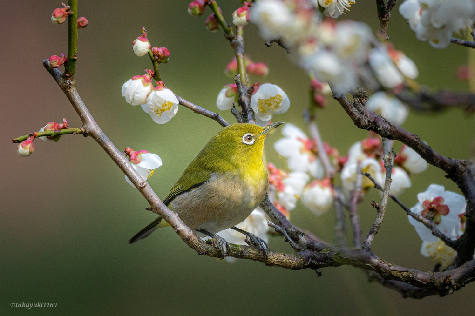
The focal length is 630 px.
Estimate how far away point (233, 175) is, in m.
0.41
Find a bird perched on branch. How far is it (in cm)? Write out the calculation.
Position in the image: (221, 184)
Edge pixels: (132, 243), (280, 122)
Size in pixels = sqrt((280 - 132)**2 + (243 - 122)**2) = 191 px
Physical size ~ 12.5 cm
Distance from the camera = focal length * physical size / size in pixels = 630 * 12.5 / 191 = 41.2 cm
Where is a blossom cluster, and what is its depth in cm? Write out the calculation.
Position in the image: (145, 87)
Edge pixels: (143, 30), (159, 123)
Size in pixels = sqrt((159 - 143)**2 + (123 - 30)**2) = 94 px
Physical size ~ 5.2 cm
Distance from the camera = focal length * physical size / size in pixels = 630 * 5.2 / 94 = 34.9 cm
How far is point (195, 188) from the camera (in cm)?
41.5
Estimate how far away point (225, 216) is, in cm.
39.5
